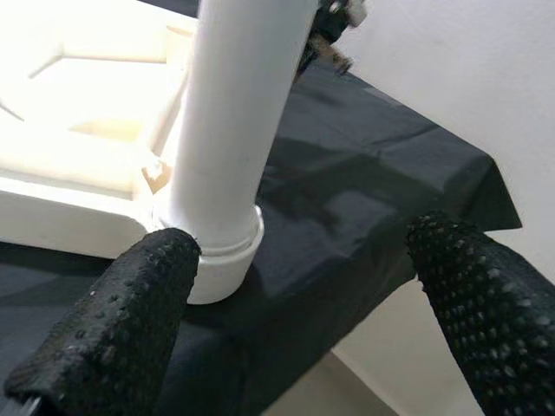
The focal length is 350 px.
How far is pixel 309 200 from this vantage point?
0.321m

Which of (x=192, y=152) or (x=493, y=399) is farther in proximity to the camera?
(x=192, y=152)

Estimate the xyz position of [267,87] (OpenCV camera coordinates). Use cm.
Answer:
(-0.5, -4.9, 14.4)

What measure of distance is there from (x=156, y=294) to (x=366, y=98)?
572 millimetres

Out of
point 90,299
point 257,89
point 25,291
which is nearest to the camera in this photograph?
point 90,299

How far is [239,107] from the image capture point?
0.145 meters

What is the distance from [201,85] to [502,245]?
119 millimetres

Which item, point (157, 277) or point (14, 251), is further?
point (14, 251)

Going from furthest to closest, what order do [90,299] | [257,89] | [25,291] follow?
[25,291] > [257,89] > [90,299]

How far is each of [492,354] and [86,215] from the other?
186 mm

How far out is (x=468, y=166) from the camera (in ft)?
1.659

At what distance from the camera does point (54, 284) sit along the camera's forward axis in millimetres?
188

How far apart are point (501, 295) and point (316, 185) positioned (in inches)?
11.01

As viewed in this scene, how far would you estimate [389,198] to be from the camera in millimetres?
370

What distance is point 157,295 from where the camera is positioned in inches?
2.77

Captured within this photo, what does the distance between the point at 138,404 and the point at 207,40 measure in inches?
4.80

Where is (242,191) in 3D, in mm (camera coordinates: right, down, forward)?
(-18, -8, 172)

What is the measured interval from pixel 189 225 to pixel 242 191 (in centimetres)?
3.2

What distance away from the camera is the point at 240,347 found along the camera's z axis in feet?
0.710

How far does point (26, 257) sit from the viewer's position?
0.634 feet

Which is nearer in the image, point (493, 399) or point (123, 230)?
point (493, 399)

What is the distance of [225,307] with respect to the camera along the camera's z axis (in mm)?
218

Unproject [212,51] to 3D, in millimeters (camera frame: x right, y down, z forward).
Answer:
(-25, -60, 134)
